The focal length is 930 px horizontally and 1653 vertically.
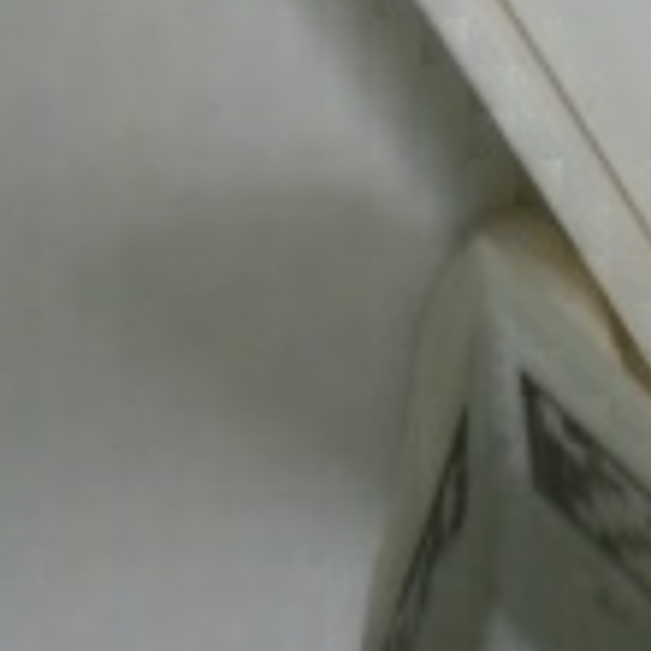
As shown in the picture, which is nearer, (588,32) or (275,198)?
(588,32)

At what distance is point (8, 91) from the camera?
152 millimetres

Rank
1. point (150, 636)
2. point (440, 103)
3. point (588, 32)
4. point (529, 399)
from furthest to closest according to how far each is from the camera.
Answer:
point (150, 636)
point (440, 103)
point (588, 32)
point (529, 399)

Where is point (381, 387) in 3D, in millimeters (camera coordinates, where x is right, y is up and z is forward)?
(9, -6, 151)

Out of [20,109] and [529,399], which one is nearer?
[529,399]

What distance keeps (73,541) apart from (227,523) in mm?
26

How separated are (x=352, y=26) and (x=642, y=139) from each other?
4.7 cm

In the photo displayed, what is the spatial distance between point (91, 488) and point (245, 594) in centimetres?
2.7

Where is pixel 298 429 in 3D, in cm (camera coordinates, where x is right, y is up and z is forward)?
(-0.4, -1.0, 15.4)

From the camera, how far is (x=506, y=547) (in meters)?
0.073

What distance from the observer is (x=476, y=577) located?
7.2cm

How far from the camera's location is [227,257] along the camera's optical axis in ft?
0.496

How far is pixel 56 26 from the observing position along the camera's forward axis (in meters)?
0.149

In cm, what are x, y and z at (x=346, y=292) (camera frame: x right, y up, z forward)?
(0.3, 0.3, 14.9)

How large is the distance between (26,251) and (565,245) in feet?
0.278

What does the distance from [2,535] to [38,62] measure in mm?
46

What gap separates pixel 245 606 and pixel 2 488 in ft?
0.136

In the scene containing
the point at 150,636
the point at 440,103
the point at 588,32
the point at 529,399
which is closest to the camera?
the point at 529,399

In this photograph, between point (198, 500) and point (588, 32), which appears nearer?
point (588, 32)

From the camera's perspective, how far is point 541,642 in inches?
2.65

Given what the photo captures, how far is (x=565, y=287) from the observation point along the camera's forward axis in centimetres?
12.6

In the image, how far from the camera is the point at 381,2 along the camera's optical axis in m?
0.142

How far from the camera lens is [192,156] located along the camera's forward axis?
14.9 cm
